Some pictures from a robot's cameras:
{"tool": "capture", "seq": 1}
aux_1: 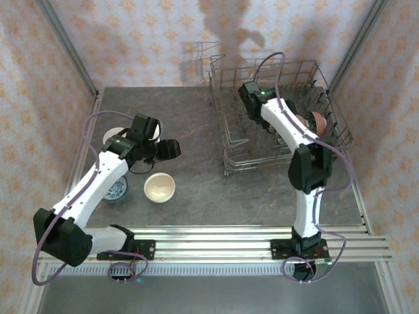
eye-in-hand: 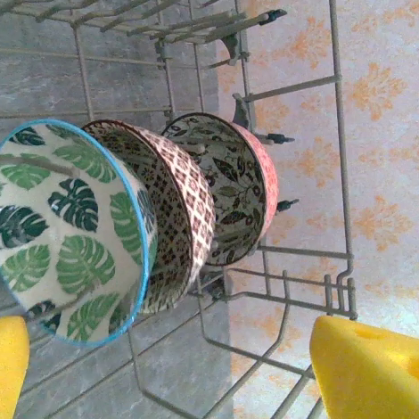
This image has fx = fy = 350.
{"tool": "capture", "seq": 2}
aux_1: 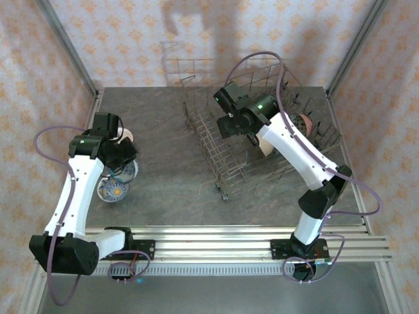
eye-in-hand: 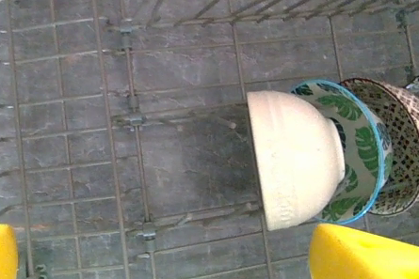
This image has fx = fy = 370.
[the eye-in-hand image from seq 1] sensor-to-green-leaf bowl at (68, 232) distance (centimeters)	23.8
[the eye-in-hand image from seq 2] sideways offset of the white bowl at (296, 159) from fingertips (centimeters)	9.2 right
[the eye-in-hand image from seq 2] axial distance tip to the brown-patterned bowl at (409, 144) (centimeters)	16.5
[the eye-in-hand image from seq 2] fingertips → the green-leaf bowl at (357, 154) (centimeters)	29.5
